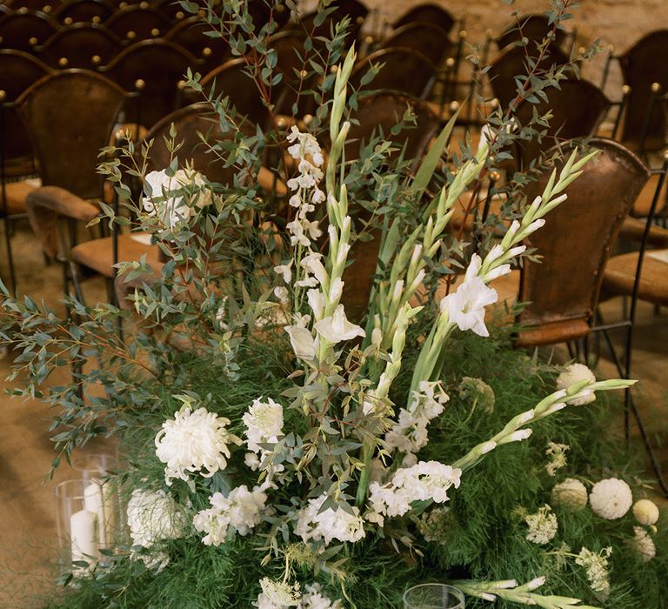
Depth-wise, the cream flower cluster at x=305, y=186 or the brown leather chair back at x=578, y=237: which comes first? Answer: cream flower cluster
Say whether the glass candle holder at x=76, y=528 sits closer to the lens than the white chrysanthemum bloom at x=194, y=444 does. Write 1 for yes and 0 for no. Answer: 0
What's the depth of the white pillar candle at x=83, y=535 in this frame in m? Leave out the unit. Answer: 2.75
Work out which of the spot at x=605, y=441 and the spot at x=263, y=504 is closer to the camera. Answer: spot at x=263, y=504
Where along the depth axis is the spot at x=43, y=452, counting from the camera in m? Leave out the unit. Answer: 4.81
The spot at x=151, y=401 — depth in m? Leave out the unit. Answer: 2.47
